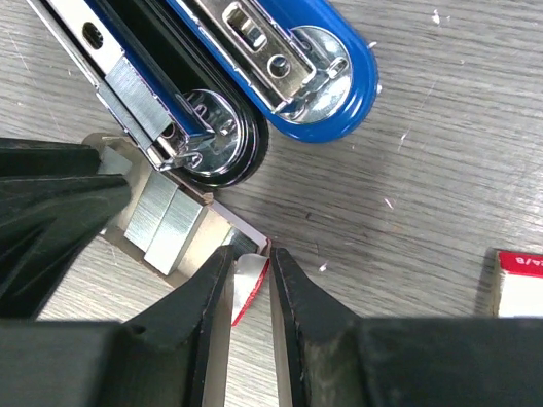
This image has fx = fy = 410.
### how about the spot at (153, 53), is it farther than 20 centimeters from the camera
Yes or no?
no

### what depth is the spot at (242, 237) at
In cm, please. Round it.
15 centimeters

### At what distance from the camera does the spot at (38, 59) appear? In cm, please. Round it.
16 centimeters

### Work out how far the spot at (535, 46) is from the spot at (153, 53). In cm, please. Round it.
11 centimeters

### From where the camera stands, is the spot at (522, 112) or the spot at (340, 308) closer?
the spot at (340, 308)

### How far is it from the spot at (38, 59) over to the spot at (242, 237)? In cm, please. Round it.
11 centimeters

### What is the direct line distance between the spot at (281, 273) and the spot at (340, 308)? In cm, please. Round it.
3 centimeters

